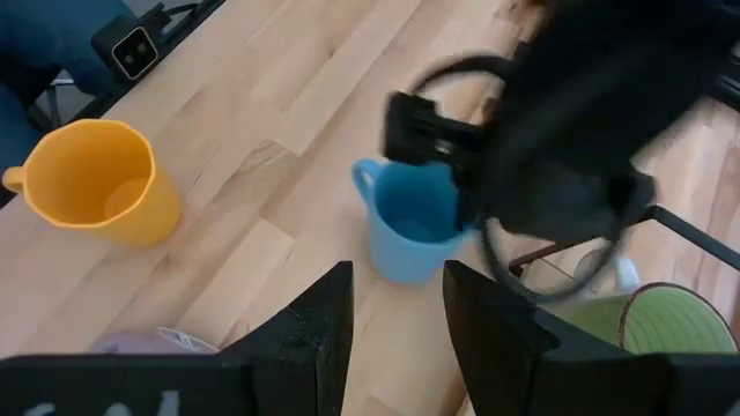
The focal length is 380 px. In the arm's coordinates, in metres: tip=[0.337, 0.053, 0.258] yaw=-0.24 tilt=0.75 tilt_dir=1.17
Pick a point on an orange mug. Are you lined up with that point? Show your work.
Orange mug: at (94, 184)
Spot straight below the gripper: (334, 331)
Offset right in the picture ≈ -0.221 m
Offset up in the picture ≈ 0.118 m
Picture right, in the arm's axes = (cos(yaw), sin(yaw)) = (cos(-0.24), sin(-0.24)) = (0.971, -0.238)
Picture up, in the arm's axes = (-sin(yaw), cos(yaw)) = (0.238, 0.971)
Move = offset right * picture right + offset up * picture up = -0.221 * (0.971, -0.238) + 0.118 * (0.238, 0.971) = (-0.187, 0.167) m
Target = tip + move = (0.337, 0.053) + (-0.187, 0.167) = (0.150, 0.220) m
Length of the move = sqrt((-0.187)^2 + 0.167^2) = 0.251 m
Lined up (within 0.02 m)? 0.251 >= 0.02, so no
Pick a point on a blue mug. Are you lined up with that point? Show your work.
Blue mug: at (407, 192)
Spot straight below the gripper: (334, 331)
Offset right in the picture ≈ 0.058 m
Offset up in the picture ≈ 0.119 m
Picture right, in the arm's axes = (cos(yaw), sin(yaw)) = (cos(-0.24), sin(-0.24)) = (0.971, -0.238)
Picture up, in the arm's axes = (-sin(yaw), cos(yaw)) = (0.238, 0.971)
Move = offset right * picture right + offset up * picture up = 0.058 * (0.971, -0.238) + 0.119 * (0.238, 0.971) = (0.085, 0.102) m
Target = tip + move = (0.337, 0.053) + (0.085, 0.102) = (0.422, 0.155) m
Length of the move = sqrt(0.085^2 + 0.102^2) = 0.133 m
Lined up (within 0.02 m)? 0.133 >= 0.02, so no
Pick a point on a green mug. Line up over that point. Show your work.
Green mug: at (659, 319)
Spot straight below the gripper: (334, 331)
Offset right in the picture ≈ 0.215 m
Offset up in the picture ≈ 0.003 m
Picture right, in the arm's axes = (cos(yaw), sin(yaw)) = (cos(-0.24), sin(-0.24)) = (0.971, -0.238)
Picture up, in the arm's axes = (-sin(yaw), cos(yaw)) = (0.238, 0.971)
Move = offset right * picture right + offset up * picture up = 0.215 * (0.971, -0.238) + 0.003 * (0.238, 0.971) = (0.209, -0.048) m
Target = tip + move = (0.337, 0.053) + (0.209, -0.048) = (0.546, 0.005) m
Length of the move = sqrt(0.209^2 + (-0.048)^2) = 0.214 m
Already lined up (within 0.02 m)? 0.214 >= 0.02, so no
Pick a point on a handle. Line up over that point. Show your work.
Handle: at (365, 168)
Spot straight below the gripper: (334, 331)
Offset right in the picture ≈ 0.016 m
Offset up in the picture ≈ 0.128 m
Picture right, in the arm's axes = (cos(yaw), sin(yaw)) = (cos(-0.24), sin(-0.24)) = (0.971, -0.238)
Picture up, in the arm's axes = (-sin(yaw), cos(yaw)) = (0.238, 0.971)
Move = offset right * picture right + offset up * picture up = 0.016 * (0.971, -0.238) + 0.128 * (0.238, 0.971) = (0.046, 0.120) m
Target = tip + move = (0.337, 0.053) + (0.046, 0.120) = (0.383, 0.173) m
Length of the move = sqrt(0.046^2 + 0.120^2) = 0.129 m
Already lined up (within 0.02 m)? 0.129 >= 0.02, so no
